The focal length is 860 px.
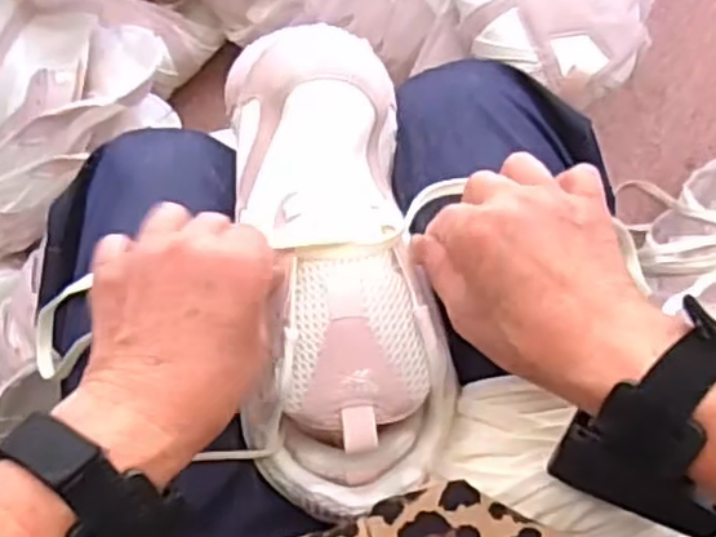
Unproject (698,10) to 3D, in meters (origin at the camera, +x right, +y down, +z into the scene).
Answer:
(0.342, -0.257, 0.891)

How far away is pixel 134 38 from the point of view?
0.74 metres

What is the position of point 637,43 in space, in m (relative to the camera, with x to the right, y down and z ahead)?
(0.224, -0.179, 0.707)

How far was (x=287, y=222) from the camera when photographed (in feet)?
1.37

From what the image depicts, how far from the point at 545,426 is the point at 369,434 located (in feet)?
0.27

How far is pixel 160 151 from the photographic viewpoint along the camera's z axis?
469mm

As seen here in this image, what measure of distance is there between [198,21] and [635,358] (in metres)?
0.67

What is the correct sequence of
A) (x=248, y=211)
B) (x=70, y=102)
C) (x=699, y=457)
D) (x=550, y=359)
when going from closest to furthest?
1. (x=699, y=457)
2. (x=550, y=359)
3. (x=248, y=211)
4. (x=70, y=102)

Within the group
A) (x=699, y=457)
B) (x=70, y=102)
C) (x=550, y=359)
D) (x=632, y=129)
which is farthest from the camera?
(x=632, y=129)

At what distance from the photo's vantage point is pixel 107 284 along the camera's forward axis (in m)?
0.35

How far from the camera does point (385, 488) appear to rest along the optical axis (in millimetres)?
418

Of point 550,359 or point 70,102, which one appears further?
point 70,102

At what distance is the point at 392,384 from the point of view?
0.41m

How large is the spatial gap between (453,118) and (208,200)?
0.14m

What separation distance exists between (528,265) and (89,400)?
0.583 ft

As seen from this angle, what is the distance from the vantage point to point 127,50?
749mm

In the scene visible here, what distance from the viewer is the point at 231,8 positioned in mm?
808

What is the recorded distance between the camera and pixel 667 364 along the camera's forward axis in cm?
30.5

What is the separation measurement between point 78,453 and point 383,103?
0.24m

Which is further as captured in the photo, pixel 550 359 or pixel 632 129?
pixel 632 129

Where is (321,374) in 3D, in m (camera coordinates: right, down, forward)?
(-0.018, 0.051, 0.405)

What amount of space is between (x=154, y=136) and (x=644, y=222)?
54.6 centimetres
